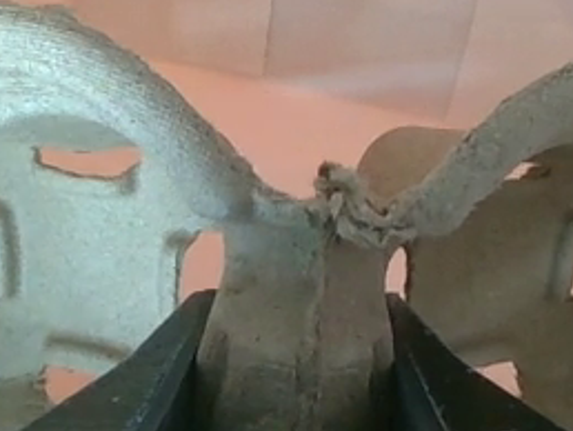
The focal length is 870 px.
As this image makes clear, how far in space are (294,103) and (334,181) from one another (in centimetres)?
21.0

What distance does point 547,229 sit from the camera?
14.5 centimetres

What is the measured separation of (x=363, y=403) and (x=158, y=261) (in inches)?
2.05

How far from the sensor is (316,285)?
0.359 ft

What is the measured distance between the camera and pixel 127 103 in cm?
10.4

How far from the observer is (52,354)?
16.4 cm

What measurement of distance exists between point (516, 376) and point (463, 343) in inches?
0.74

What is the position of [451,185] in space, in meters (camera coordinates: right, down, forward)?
(0.021, -0.004, 0.109)

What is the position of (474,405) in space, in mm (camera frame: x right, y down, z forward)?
(20, 20, 93)

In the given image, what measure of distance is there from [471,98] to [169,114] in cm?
21.6

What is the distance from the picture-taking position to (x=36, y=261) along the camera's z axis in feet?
0.51

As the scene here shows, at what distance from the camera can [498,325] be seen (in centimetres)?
14.7

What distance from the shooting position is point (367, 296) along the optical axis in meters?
0.11

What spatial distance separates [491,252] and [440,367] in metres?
0.04

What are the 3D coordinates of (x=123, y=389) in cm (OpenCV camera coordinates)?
(-1.8, 2.0, 9.9)

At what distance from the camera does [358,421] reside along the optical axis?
11.1 centimetres

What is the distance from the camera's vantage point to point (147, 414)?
0.09 m
